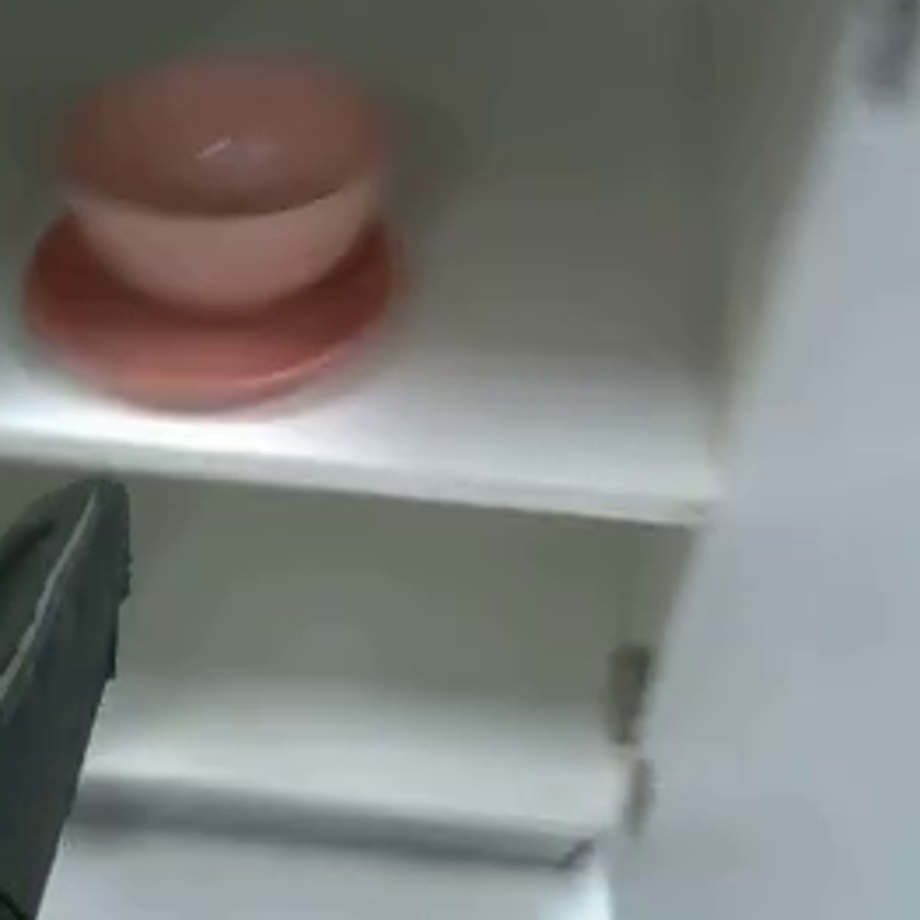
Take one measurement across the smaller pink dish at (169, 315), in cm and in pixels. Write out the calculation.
Physical size: about 15.5 cm
Edges: (25, 312), (378, 320)
Apparent size = sqrt((378 - 25)^2 + (320 - 312)^2) = 353 px
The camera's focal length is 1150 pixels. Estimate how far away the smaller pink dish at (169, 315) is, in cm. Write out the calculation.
Depth = focal length * physical size / apparent size = 1150 * 15.5 / 353 = 50.5 cm
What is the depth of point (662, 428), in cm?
49.8
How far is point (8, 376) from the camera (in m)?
0.50
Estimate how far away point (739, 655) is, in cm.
45.4
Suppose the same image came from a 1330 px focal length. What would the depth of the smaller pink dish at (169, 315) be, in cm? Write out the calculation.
Depth = focal length * physical size / apparent size = 1330 * 15.5 / 353 = 58.4 cm
